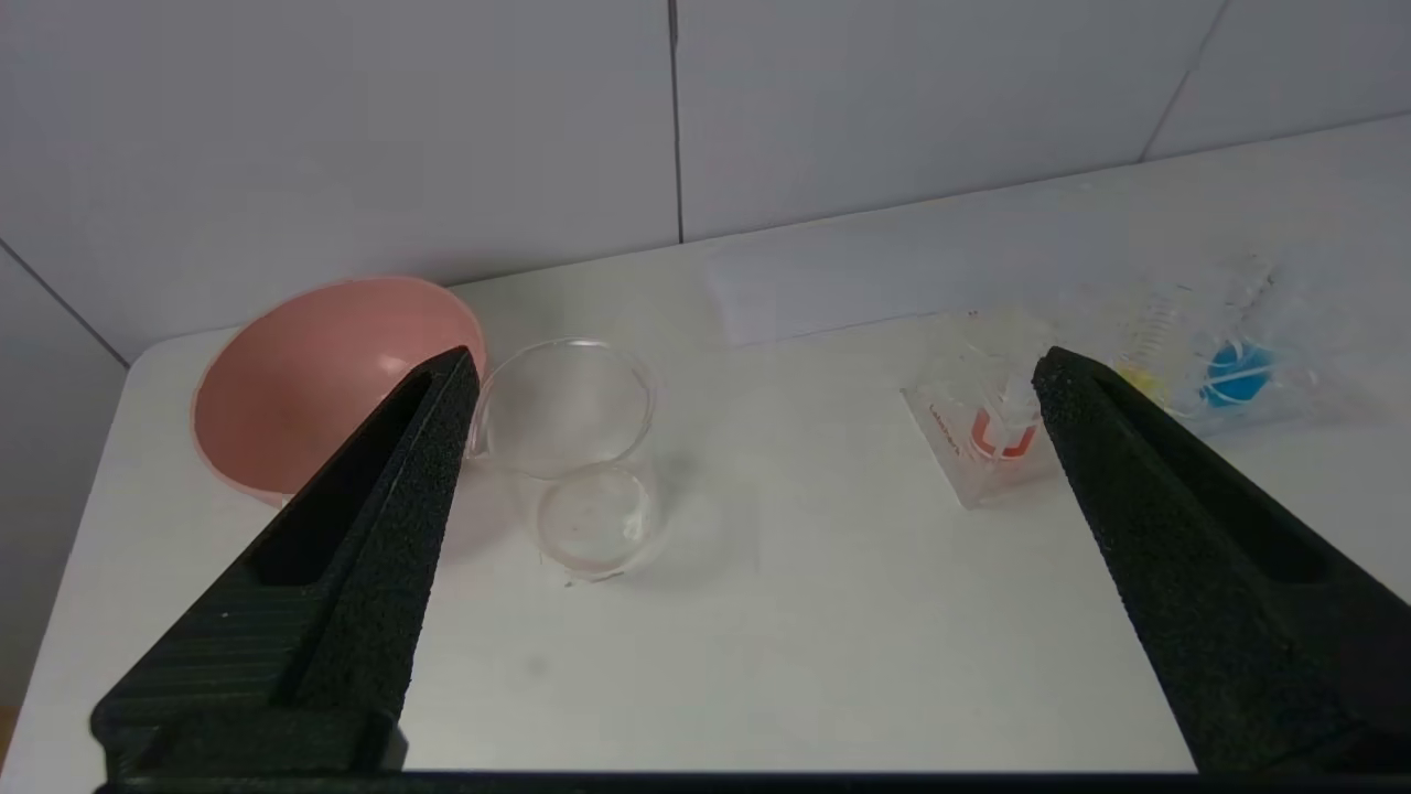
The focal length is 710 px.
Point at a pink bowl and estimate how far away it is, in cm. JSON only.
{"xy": [305, 371], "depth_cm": 42.1}
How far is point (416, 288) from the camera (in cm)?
41.1
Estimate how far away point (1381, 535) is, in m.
0.387
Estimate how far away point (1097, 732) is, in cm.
33.0
